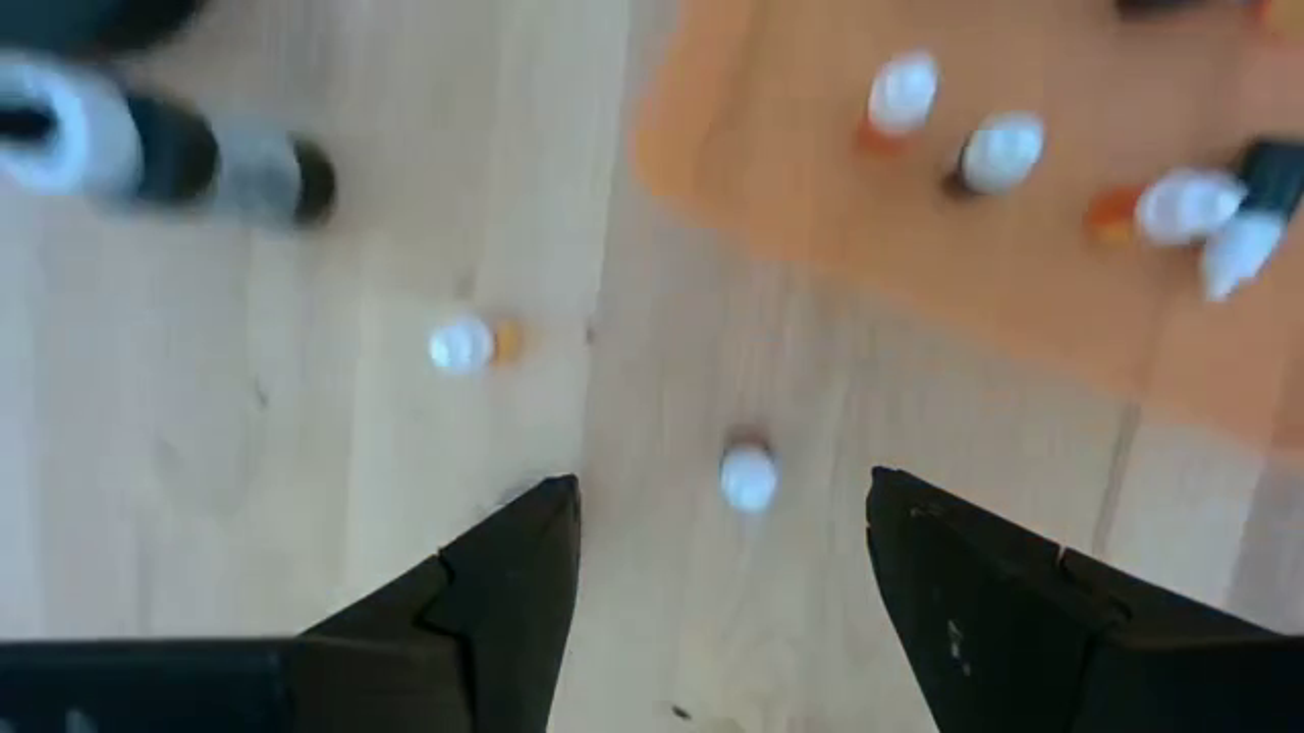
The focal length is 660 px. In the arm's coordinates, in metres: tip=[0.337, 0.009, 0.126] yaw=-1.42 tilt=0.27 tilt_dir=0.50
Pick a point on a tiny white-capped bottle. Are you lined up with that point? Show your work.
Tiny white-capped bottle: pixel (748, 479)
Going straight down, the gripper lands at: (721, 389)
Error right in the picture ≈ 0.008 m
Error up in the picture ≈ -0.026 m
Picture right, in the arm's axes = (cos(yaw), sin(yaw)) = (cos(-1.42), sin(-1.42)) = (0.150, -0.989)
Picture up, in the arm's axes = (-sin(yaw), cos(yaw)) = (0.989, 0.150)
Move = error right * picture right + error up * picture up = 0.008 * (0.150, -0.989) + (-0.026) * (0.989, 0.150) = (-0.025, -0.012) m
New position = tip + move = (0.337, 0.009) + (-0.025, -0.012) = (0.312, -0.003) m
Distance to move = sqrt((-0.025)^2 + (-0.012)^2) = 0.028 m
Lined up (within 0.02 m)? 0.028 >= 0.02, so no
